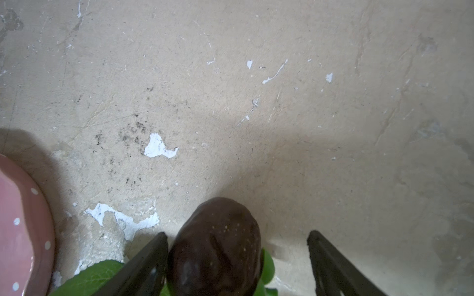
> How far are you from the dark bumpy avocado at (214, 260)? Measure from the fingertips. I need it in centimetres.
About 1.7cm straight-line.
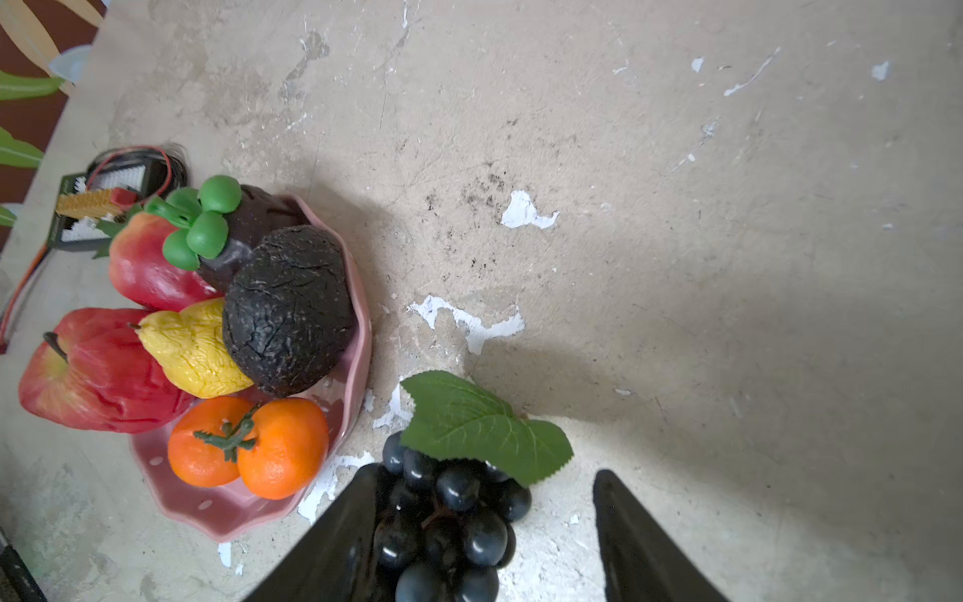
> How far are you from the pink bowl at (225, 508)? Measure from the fingertips. I need it in centimetres.
About 20.0cm straight-line.
